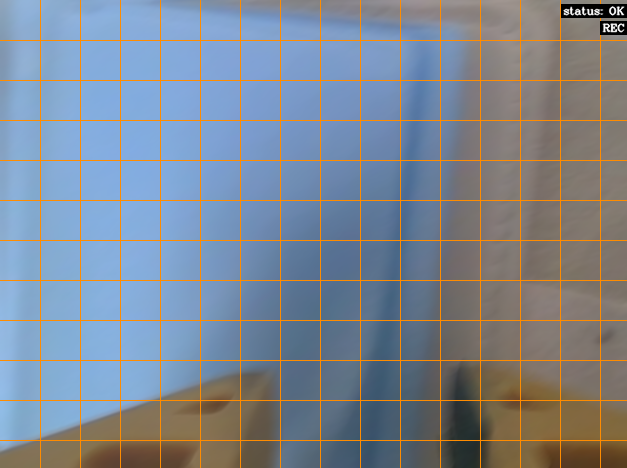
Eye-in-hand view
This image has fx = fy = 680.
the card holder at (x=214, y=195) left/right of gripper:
left
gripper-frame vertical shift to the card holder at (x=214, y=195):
0.8 inches up
